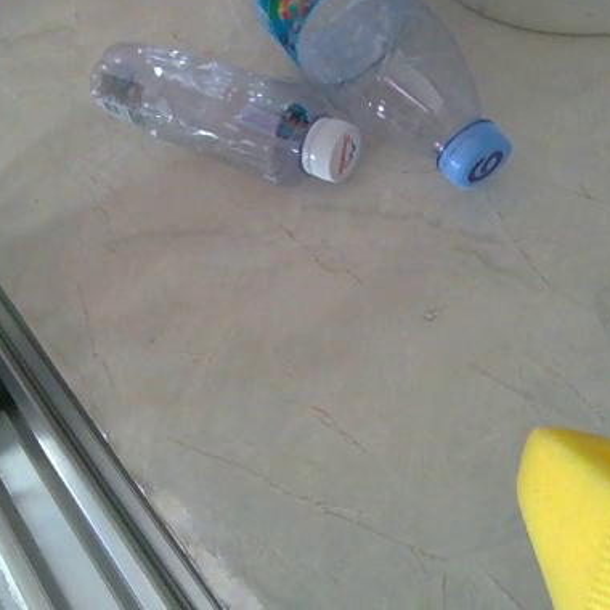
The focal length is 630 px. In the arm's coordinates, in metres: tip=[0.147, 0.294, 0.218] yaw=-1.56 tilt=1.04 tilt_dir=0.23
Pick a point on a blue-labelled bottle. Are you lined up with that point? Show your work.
Blue-labelled bottle: pixel (360, 32)
Where the gripper would land if it went straight down: (427, 552)
Error right in the picture ≈ 0.011 m (measured parallel to the ground, though from here the point appears left of the landing spot)
Error up in the picture ≈ 0.229 m
Picture right, in the arm's axes = (cos(yaw), sin(yaw)) = (cos(-1.56), sin(-1.56)) = (0.011, -1.000)
Picture up, in the arm's axes = (-sin(yaw), cos(yaw)) = (1.000, 0.011)
Move = error right × picture right + error up × picture up = 0.011 × (0.011, -1.000) + 0.229 × (1.000, 0.011) = (0.229, -0.008) m
Goal = tip + move = (0.147, 0.294) + (0.229, -0.008) = (0.376, 0.286) m
Distance to move = √(0.229² + (-0.008)²) = 0.229 m
Lined up (within 0.02 m)? 0.229 ≥ 0.02, so no
